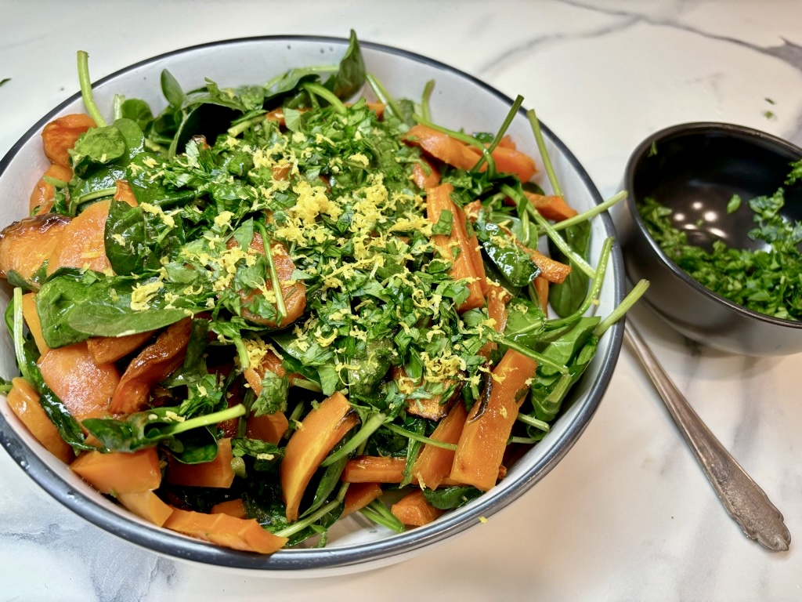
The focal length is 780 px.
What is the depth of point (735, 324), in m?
0.385
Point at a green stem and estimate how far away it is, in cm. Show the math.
Pixel: (272, 273)
Edge pixels: (260, 222), (279, 324)
Apparent span = √((279 - 260)² + (324 - 222)²) = 104 px
True span ≈ 4.1 cm
Distance = focal length · true span / apparent span = 780 · 4.1 / 104 = 30.7 cm
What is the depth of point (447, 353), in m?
0.318
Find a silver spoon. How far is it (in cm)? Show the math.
Pixel: (715, 458)
Edge pixels: (624, 327), (781, 549)
Apparent span = √((781 - 624)² + (549 - 327)²) = 272 px
True span ≈ 13.3 cm
Distance = focal length · true span / apparent span = 780 · 13.3 / 272 = 38.1 cm
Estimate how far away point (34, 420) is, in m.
0.294
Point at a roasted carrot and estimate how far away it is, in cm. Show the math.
Pixel: (493, 422)
Edge pixels: (467, 482), (520, 354)
Apparent span = √((520 - 467)² + (482 - 354)²) = 139 px
True span ≈ 5.7 cm
Distance = focal length · true span / apparent span = 780 · 5.7 / 139 = 32.0 cm
